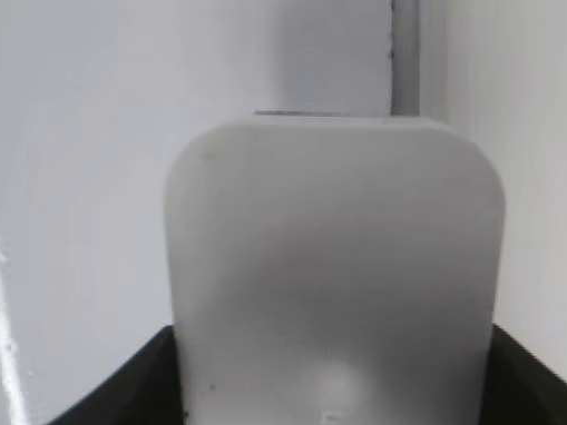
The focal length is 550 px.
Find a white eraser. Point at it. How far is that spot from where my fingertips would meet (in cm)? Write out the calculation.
Where the fingertips would meet: pixel (329, 361), depth ≈ 12.1 cm
White eraser: pixel (332, 323), depth ≈ 10.7 cm
Ahead = object depth − fingertip depth = 10.7 − 12.1 = -1.4 cm
Right of the fingertips ≈ 0.1 cm
Down from the fingertips ≈ -1.0 cm
Straight-line distance = √(ahead² + right² + down²) = √((-1.4)² + 0.1² + (-1.0)²) = 1.7 cm
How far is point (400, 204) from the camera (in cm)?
10.0
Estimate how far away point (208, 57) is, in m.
0.280
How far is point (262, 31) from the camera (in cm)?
27.9
